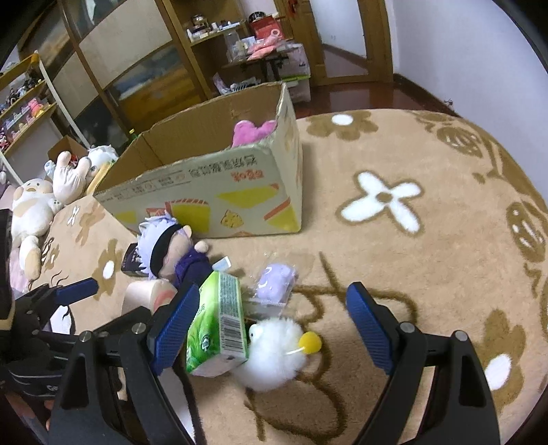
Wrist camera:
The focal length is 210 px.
- what depth is the tan carpet at pixel (428, 164) at
Reply in plain English.
- Measured from the camera, the tan carpet at pixel (428, 164) is 20.6 cm away.
- How far are the tan carpet at pixel (428, 164) and the point at (151, 234) from each other? Reply in plain English.
- The distance from the tan carpet at pixel (428, 164) to the point at (151, 234) is 33.4 cm.
- The point at (418, 291) — depth? Reply in plain English.
- The point at (418, 291) has a depth from the camera of 14.0 cm.
- I'd like to know the distance between the point at (321, 135) and the point at (418, 291). Reply in plain English.
- The point at (418, 291) lies at a distance from the point at (321, 135) of about 25.3 cm.
